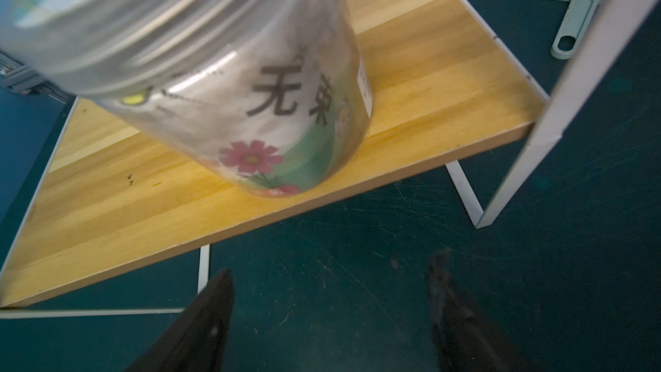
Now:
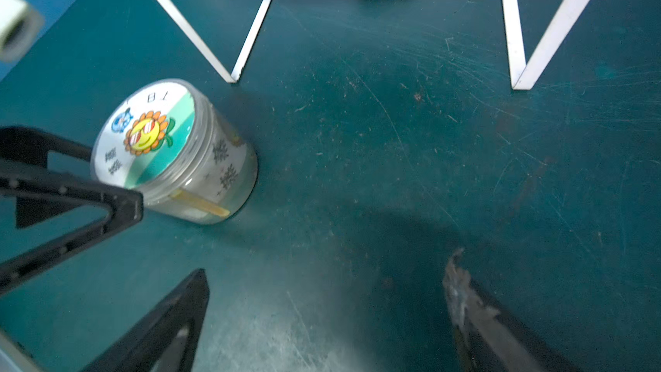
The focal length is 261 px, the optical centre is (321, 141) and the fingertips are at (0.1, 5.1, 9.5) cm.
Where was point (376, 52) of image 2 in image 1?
[337, 218]
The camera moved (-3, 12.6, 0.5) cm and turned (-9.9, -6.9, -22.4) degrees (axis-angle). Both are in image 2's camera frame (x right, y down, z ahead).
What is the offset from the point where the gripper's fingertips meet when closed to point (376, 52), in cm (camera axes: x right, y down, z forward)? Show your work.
In image 1: (337, 218)
Lens distortion: small, but non-square pixels can throw off triangulation
Depth by eye ≈ 28.0 cm
Right of the camera ≈ 5.9 cm
Down from the camera ≈ -8.9 cm
From the fingertips = (right, down, depth) − fingertips = (5.9, -8.9, 28.0) − (0.1, 5.1, 9.5) = (5.8, -14.0, 18.5) cm
Would the fingertips close on that exact spot? no
